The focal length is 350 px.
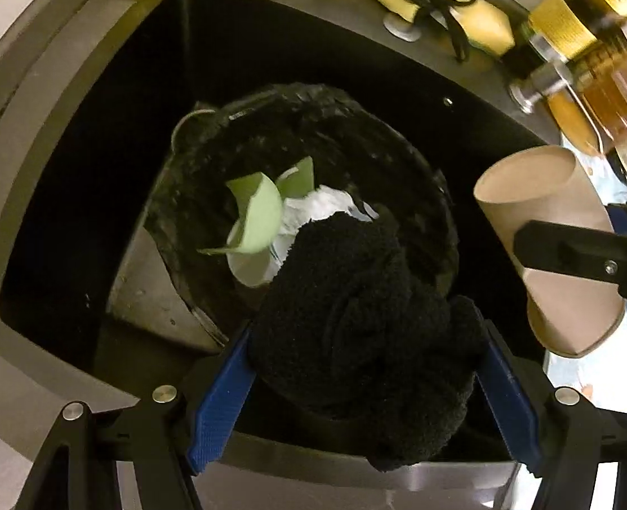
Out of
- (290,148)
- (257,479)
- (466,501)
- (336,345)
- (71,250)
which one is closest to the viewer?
(336,345)

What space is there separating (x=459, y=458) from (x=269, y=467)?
5.41 inches

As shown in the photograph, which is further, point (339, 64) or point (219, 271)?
point (219, 271)

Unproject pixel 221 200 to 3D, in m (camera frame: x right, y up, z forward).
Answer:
(-0.093, 0.053, 0.337)

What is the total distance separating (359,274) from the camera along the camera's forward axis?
9.4 cm

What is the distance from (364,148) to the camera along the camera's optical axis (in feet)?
1.103

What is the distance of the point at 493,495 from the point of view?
205mm

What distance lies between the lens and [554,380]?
0.755 feet

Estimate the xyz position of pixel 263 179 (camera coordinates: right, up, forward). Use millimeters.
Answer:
(-41, 60, 276)

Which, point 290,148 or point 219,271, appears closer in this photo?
point 219,271

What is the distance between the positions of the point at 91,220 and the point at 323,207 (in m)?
0.208

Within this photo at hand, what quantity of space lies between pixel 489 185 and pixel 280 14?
0.759 feet

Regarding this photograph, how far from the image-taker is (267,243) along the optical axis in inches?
11.13

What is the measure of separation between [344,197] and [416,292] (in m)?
0.203

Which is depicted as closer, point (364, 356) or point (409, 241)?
point (364, 356)

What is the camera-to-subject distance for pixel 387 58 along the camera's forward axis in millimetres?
260

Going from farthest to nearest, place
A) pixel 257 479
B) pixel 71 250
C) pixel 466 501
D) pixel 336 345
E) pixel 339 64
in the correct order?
pixel 339 64
pixel 71 250
pixel 466 501
pixel 257 479
pixel 336 345

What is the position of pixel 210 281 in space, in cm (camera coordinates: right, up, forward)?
(-8.7, -2.3, 28.5)

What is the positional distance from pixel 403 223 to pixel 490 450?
0.768 ft

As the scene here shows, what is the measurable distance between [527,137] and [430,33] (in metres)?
0.140

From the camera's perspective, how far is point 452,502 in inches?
7.80

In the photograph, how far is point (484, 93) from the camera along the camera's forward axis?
266mm

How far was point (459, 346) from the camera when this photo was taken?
9.3 centimetres
